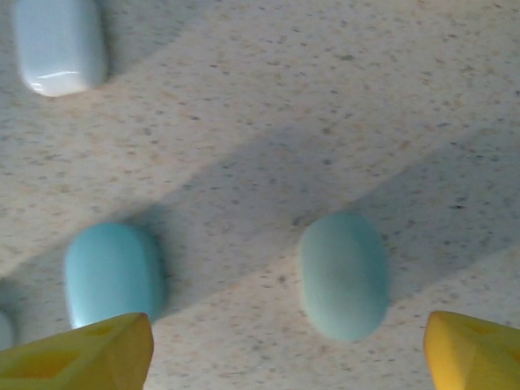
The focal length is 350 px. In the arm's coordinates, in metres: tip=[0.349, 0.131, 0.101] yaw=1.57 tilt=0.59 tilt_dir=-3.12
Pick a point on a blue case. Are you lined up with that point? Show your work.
Blue case: at (114, 273)
Spot straight below the gripper: (289, 290)
Gap right in the image ≈ -0.081 m
Gap up in the image ≈ 0.011 m
Image right, in the arm's axes = (cos(yaw), sin(yaw)) = (cos(1.57), sin(1.57)) = (0.001, 1.000)
Image up, in the arm's axes = (-sin(yaw), cos(yaw)) = (-1.000, 0.001)
Move = gap right × image right + gap up × image up = -0.081 × (0.001, 1.000) + 0.011 × (-1.000, 0.001) = (-0.011, -0.081) m
Goal = tip + move = (0.349, 0.131) + (-0.011, -0.081) = (0.338, 0.050) m
Length of the move = √((-0.011)² + (-0.081)²) = 0.082 m
Lined up (within 0.02 m)? 0.082 ≥ 0.02, so no
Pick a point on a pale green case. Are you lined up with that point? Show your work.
Pale green case: at (342, 274)
Spot straight below the gripper: (289, 290)
Gap right in the image ≈ 0.025 m
Gap up in the image ≈ 0.010 m
Image right, in the arm's axes = (cos(yaw), sin(yaw)) = (cos(1.57), sin(1.57)) = (0.001, 1.000)
Image up, in the arm's axes = (-sin(yaw), cos(yaw)) = (-1.000, 0.001)
Move = gap right × image right + gap up × image up = 0.025 × (0.001, 1.000) + 0.010 × (-1.000, 0.001) = (-0.010, 0.025) m
Goal = tip + move = (0.349, 0.131) + (-0.010, 0.025) = (0.339, 0.156) m
Length of the move = √((-0.010)² + 0.025²) = 0.027 m
Lined up (within 0.02 m)? 0.027 ≥ 0.02, so no
